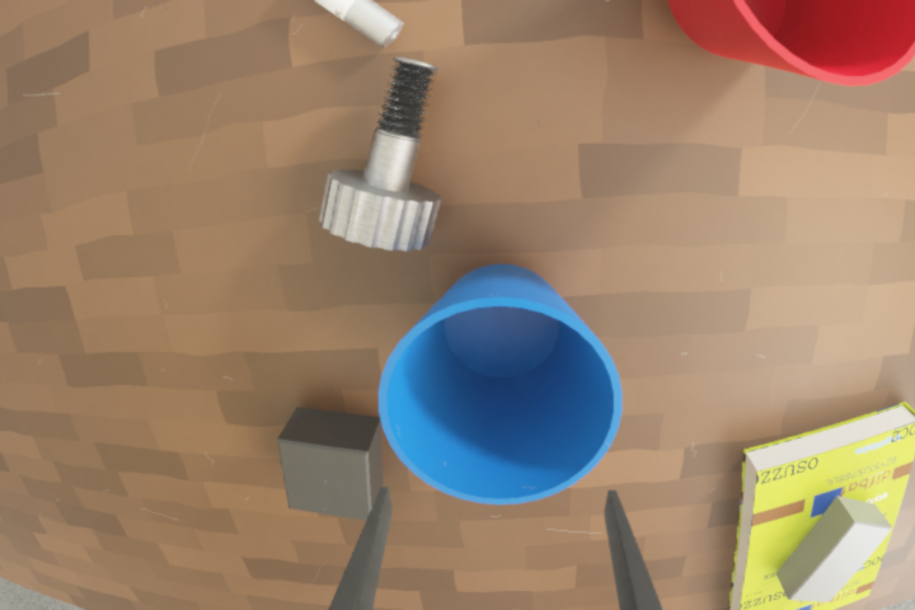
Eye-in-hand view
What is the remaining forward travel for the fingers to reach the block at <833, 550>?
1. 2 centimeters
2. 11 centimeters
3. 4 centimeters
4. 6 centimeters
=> 4.
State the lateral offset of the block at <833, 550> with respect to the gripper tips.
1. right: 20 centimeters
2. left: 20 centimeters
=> 1.
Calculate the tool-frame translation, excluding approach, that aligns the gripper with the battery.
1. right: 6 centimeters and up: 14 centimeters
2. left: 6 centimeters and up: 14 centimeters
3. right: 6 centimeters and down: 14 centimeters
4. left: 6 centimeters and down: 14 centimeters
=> 2.
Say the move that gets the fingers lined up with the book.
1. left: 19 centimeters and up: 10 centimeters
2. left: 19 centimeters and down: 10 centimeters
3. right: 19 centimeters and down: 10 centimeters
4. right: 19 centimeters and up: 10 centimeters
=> 3.
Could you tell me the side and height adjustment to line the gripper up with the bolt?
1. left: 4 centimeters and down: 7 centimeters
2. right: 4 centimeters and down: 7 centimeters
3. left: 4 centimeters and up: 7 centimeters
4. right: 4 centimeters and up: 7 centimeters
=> 3.
